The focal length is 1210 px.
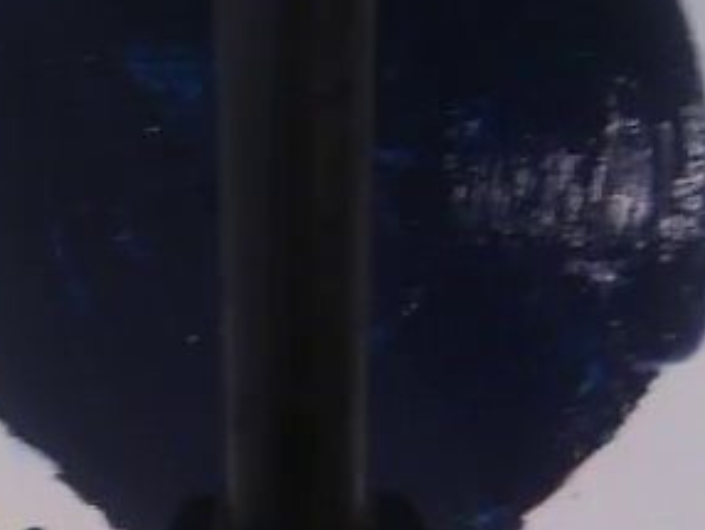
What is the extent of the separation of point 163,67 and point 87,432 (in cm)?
7.2

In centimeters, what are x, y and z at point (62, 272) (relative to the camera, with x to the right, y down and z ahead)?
(-4.8, 0.1, 19.7)

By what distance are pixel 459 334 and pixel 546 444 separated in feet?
0.079

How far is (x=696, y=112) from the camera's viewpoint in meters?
0.165

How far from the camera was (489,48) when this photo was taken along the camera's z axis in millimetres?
166

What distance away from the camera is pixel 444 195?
0.581ft

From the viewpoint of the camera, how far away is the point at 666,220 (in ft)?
0.568

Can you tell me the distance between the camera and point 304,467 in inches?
3.90

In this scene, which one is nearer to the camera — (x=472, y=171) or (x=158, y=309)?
(x=472, y=171)

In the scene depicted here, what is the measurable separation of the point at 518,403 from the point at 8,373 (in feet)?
0.290

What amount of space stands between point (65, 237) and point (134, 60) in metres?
0.034

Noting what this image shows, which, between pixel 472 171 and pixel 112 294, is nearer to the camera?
pixel 472 171

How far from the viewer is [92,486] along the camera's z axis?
0.220m

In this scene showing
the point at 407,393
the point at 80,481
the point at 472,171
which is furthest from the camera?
the point at 80,481

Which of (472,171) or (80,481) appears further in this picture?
(80,481)

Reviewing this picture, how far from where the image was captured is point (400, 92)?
0.171 metres

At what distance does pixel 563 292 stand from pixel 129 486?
0.088 metres

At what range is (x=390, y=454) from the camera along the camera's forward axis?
20.2 centimetres

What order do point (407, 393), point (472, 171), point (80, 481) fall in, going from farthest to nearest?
1. point (80, 481)
2. point (407, 393)
3. point (472, 171)

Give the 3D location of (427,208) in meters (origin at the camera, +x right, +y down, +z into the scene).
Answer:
(0.011, -0.008, 0.179)

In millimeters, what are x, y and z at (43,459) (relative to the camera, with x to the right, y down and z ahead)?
(-56, 36, 219)

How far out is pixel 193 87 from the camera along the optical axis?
0.177 metres
